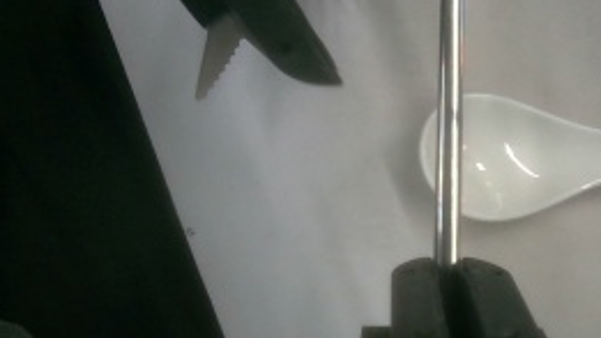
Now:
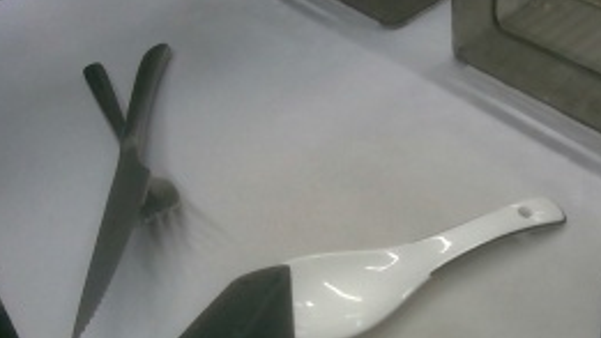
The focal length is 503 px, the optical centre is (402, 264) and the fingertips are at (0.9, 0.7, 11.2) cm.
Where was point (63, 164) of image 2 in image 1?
out of view
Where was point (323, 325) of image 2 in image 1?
[470, 189]
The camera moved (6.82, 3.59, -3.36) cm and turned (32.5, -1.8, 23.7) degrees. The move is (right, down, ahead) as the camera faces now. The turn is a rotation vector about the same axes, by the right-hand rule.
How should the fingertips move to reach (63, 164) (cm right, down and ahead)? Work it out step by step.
Same point in image 1: out of view, so can't triangulate
Depth by eye ≈ 27.8 cm
Right of the camera ≈ -19.0 cm
Down from the camera ≈ -5.6 cm
From the fingertips = (right, down, depth) - fingertips = (-19.0, -5.6, 27.8) - (0.9, 0.7, 11.2) = (-19.9, -6.3, 16.6) cm
Between the fingers? no
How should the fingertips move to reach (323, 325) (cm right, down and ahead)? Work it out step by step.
Same point in image 1: (470, 189)
Lens distortion: small
Without the rotation = (470, 189) rotated by (-32.5, 1.8, -23.7) degrees = (515, 452)
Shift in x = 515 - 323 = 192 px
Pixels from centre = 515 - 402 = 113 px
Depth = (focal length × move right - pixels from centre × move ahead) / shift = (503 × 6.82 - 113 × (-3.36)) / 192 = (3430.46 - (-379.68)) / 192 = 3810.14 / 192 = 19.8 cm
Right of the camera = (x - centre x) × depth / focal length = (323 - 402) × 19.8 / 503 = -3.1 cm
Down from the camera = (y - centre y) × depth / focal length = (325 - 264) × 19.8 / 503 = 2.4 cm
From the fingertips = (right, down, depth) - fingertips = (-3.1, 2.4, 19.8) - (0.9, 0.7, 11.2) = (-4.0, 1.7, 8.6) cm
Between the fingers? no
